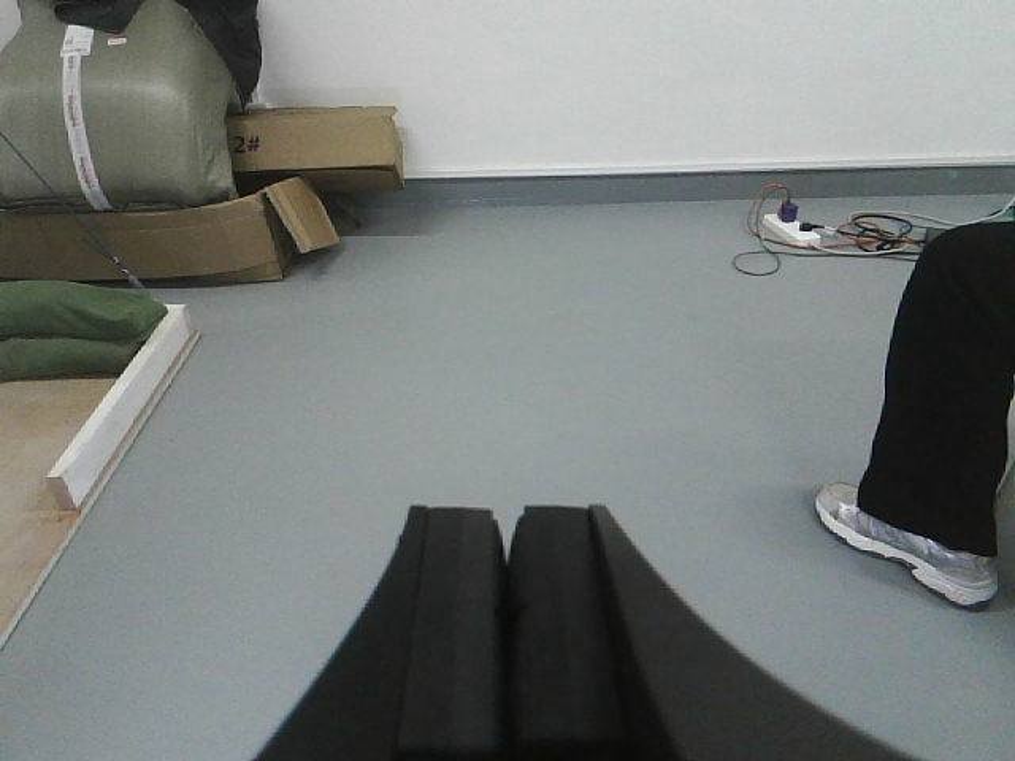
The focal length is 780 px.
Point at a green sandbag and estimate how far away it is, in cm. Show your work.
Pixel: (37, 308)
Endpoints: (82, 338), (83, 284)
Span in pixels = sqrt((83 - 82)^2 + (338 - 284)^2) = 54 px
Actual span ≈ 12.7 cm
Depth = focal length * actual span / span in pixels = 780 * 12.7 / 54 = 183.4 cm
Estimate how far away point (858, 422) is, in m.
1.65
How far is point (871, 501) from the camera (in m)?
1.30
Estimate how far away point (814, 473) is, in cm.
151.3
